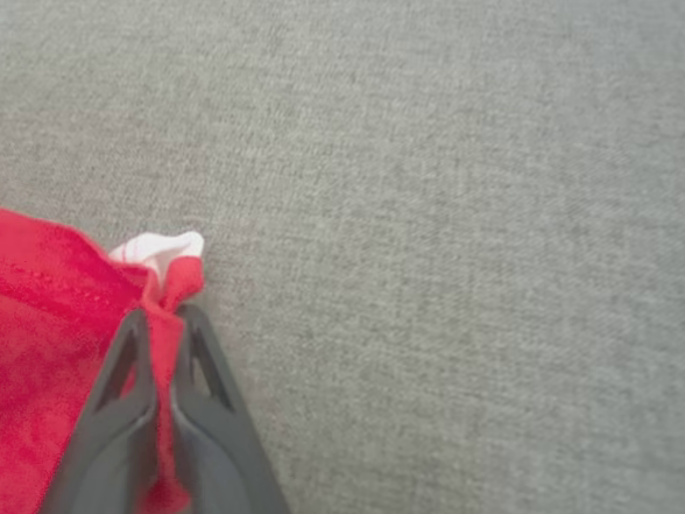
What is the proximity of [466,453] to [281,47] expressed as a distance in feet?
0.413

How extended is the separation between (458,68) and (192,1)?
0.308ft

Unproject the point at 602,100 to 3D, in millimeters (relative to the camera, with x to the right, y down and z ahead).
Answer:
(58, -36, 154)

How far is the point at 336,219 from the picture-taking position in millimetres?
130

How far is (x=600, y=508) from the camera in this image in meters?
0.096

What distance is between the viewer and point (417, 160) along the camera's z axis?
0.141m

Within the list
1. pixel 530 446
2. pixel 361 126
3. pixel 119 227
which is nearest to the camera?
pixel 530 446

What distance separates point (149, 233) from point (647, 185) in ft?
0.344

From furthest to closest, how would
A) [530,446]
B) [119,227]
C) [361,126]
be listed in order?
[361,126]
[119,227]
[530,446]

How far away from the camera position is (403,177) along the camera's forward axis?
0.453 feet

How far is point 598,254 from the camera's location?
0.125 meters

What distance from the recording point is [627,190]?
5.34 inches

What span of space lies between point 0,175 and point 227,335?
8.5 centimetres

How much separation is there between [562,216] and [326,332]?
5.4cm

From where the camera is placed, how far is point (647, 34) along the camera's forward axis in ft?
0.564

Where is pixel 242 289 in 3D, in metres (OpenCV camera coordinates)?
(-0.020, 0.007, 0.118)

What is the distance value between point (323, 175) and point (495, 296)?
0.047 m

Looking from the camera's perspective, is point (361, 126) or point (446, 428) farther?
point (361, 126)

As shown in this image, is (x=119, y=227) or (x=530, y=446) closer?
(x=530, y=446)

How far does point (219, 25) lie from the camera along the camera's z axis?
18.4 cm

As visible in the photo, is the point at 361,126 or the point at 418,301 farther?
the point at 361,126

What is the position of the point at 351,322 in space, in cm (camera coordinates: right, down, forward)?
(0.2, 1.3, 11.4)

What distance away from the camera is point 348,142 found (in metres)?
0.145
